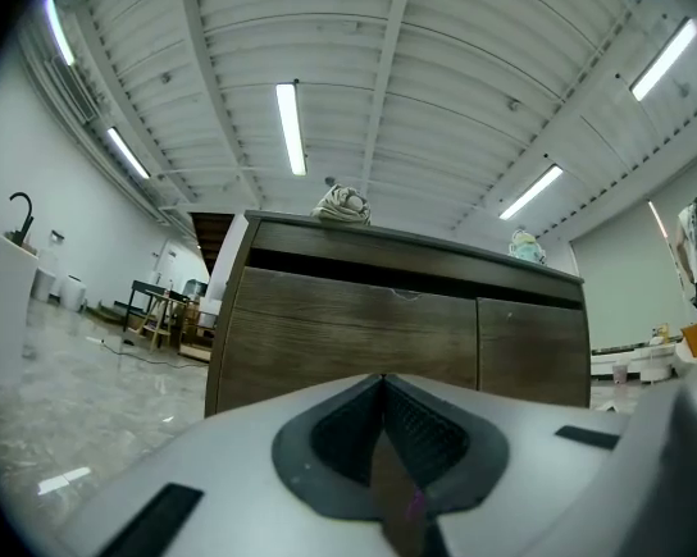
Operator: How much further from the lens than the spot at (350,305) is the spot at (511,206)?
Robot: Around 1.82 metres, I think.
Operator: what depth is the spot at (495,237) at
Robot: It's about 3.38 metres away.
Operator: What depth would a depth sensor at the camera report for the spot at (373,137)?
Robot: Around 1.90 metres.
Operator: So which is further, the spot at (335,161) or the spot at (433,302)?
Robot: The spot at (335,161) is deeper.
